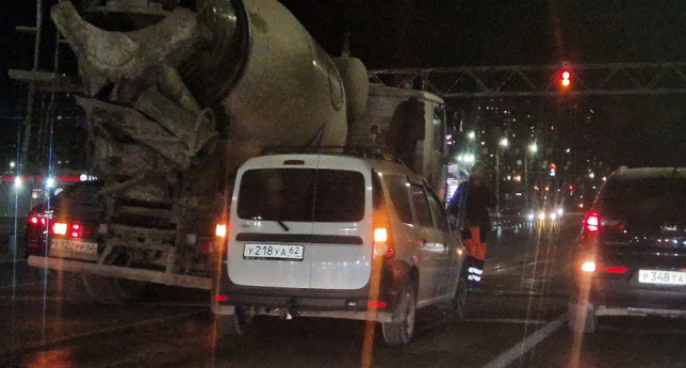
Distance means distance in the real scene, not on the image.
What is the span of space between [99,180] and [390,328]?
4.01 metres

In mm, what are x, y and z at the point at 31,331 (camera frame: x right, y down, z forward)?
(-3128, 1476, 9892)

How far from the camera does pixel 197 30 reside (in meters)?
9.65

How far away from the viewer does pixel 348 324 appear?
1132cm

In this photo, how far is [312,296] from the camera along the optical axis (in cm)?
895

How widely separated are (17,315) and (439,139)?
8052 mm

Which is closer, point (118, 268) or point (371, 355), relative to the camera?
point (371, 355)

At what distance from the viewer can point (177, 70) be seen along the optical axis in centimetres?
994

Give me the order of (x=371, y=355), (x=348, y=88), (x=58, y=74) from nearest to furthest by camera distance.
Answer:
1. (x=371, y=355)
2. (x=58, y=74)
3. (x=348, y=88)

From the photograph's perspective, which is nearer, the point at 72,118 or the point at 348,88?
the point at 72,118

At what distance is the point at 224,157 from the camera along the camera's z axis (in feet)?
35.4

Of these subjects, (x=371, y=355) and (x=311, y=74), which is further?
(x=311, y=74)

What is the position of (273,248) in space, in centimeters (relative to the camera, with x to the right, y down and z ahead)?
(-65, 59, 912)

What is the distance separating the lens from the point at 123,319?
11.1 metres

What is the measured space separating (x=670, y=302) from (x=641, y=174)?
1350 millimetres

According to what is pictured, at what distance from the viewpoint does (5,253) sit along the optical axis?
2475cm

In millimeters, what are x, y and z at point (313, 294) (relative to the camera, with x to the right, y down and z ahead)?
(-266, 1006, 8953)

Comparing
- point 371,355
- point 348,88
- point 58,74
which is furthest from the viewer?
point 348,88

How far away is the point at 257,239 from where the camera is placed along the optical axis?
30.1ft

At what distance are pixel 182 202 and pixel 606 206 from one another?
4.44 meters

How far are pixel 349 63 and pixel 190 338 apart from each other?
571cm

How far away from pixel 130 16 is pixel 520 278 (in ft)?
35.4

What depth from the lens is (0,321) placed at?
10.5 m
